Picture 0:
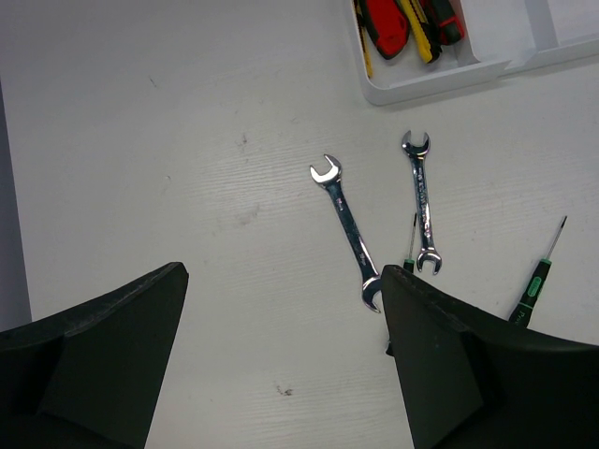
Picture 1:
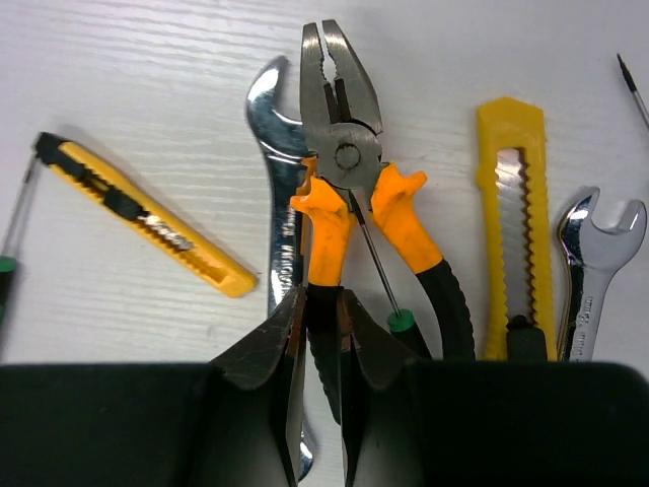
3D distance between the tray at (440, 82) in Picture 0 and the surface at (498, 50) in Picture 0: 8.0 centimetres
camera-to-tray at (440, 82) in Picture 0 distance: 35.8 centimetres
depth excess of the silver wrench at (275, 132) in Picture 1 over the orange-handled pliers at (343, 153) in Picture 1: 2.1 centimetres
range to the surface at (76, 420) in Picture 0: 7.7 centimetres
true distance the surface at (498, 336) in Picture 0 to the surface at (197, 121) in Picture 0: 39.9 centimetres
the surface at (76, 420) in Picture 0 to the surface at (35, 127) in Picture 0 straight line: 47.8 centimetres
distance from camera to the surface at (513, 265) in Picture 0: 36.3 centimetres
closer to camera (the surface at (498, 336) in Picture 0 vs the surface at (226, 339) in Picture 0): the surface at (498, 336) in Picture 0
